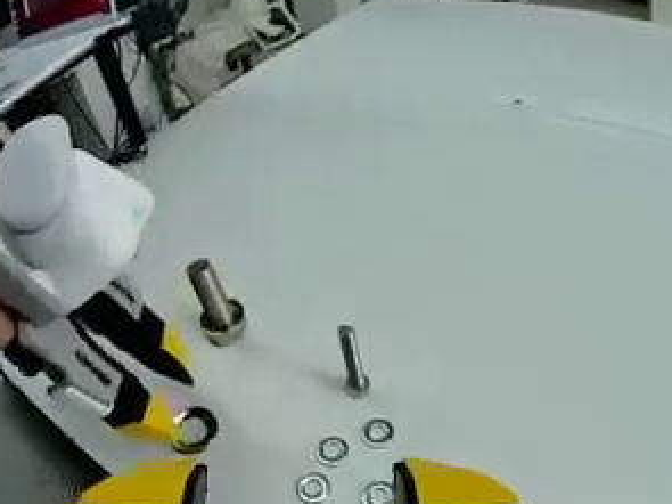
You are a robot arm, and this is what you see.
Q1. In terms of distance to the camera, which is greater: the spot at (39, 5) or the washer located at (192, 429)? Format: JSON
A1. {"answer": "spot at (39, 5)"}

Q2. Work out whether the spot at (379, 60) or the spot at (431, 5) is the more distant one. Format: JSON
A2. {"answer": "spot at (431, 5)"}

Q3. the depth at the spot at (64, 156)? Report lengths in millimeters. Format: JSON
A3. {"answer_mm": 160}

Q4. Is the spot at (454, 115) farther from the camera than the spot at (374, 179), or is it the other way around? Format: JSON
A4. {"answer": "spot at (454, 115)"}

